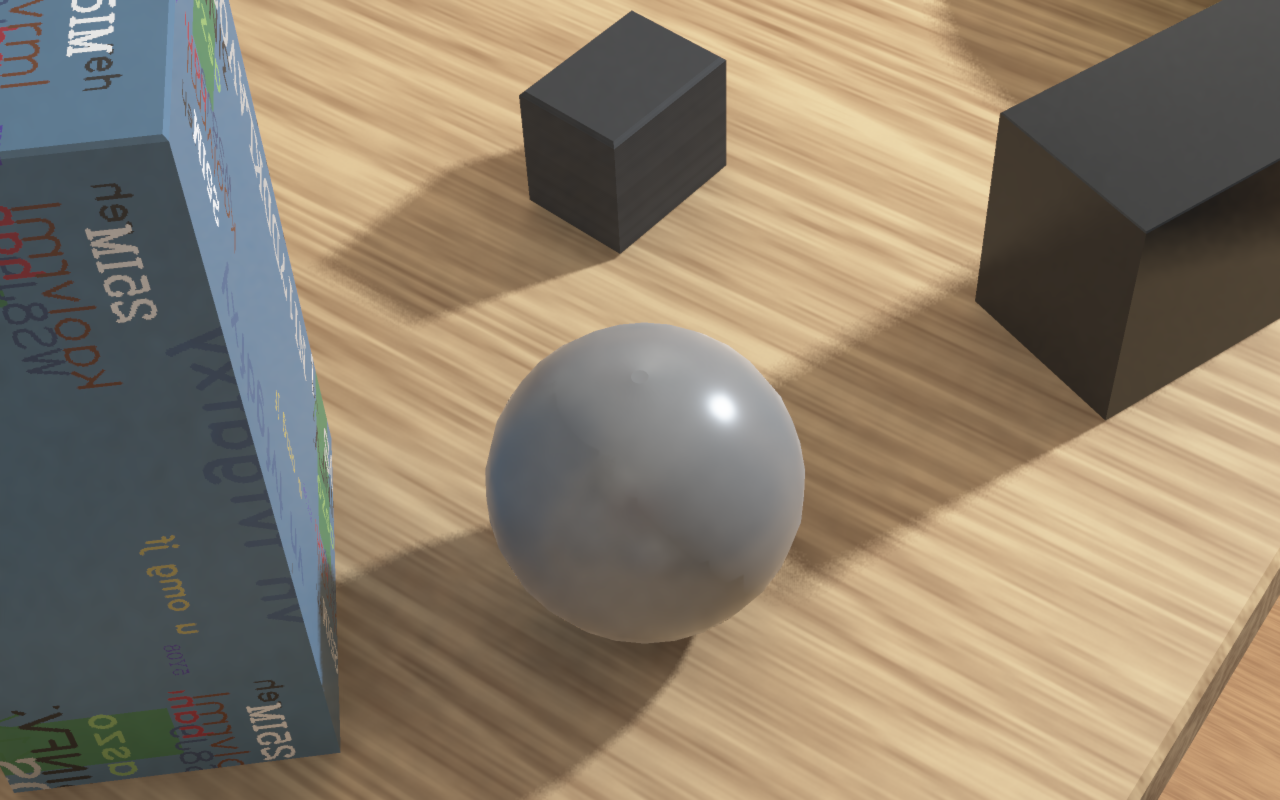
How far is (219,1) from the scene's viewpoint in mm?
366

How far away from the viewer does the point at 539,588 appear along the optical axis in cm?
40.9

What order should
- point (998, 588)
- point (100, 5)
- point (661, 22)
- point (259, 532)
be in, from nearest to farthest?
1. point (100, 5)
2. point (259, 532)
3. point (998, 588)
4. point (661, 22)

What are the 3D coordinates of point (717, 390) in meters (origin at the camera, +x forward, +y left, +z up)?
(0.401, -0.015, 0.002)

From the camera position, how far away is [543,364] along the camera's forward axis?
1.365ft

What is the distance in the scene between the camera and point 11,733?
40.2 centimetres

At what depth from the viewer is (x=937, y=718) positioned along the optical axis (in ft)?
1.389

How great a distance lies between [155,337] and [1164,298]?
23.3 centimetres

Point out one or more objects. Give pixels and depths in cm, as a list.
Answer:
- ball [645,482]: 39.1 cm

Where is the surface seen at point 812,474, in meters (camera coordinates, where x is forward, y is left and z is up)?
(0.467, -0.040, -0.017)

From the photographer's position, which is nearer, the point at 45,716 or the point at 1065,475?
the point at 45,716

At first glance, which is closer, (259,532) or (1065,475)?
(259,532)

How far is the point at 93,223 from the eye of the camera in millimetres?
303

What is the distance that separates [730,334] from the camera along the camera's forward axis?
1.627 feet

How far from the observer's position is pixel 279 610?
0.382 m

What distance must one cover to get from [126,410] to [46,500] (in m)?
0.028

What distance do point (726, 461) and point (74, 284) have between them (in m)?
0.136

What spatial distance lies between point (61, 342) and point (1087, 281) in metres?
0.234
